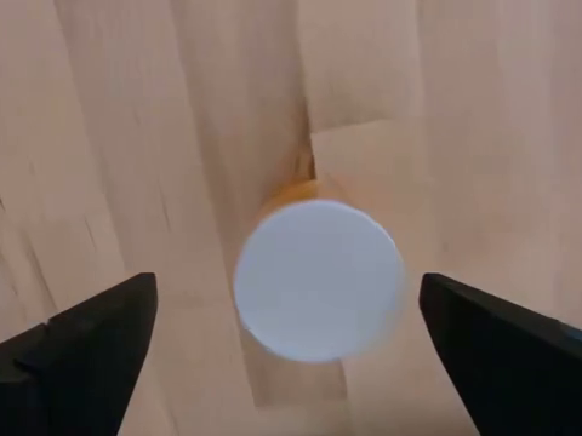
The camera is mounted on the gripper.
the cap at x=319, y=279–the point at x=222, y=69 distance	9 centimetres
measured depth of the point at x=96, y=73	15 centimetres
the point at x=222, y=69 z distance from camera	15 centimetres
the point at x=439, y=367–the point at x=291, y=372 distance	7 centimetres
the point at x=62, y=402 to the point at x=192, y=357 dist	12 centimetres
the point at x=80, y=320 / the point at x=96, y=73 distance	11 centimetres
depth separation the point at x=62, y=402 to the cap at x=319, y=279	4 centimetres
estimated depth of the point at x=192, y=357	18 centimetres
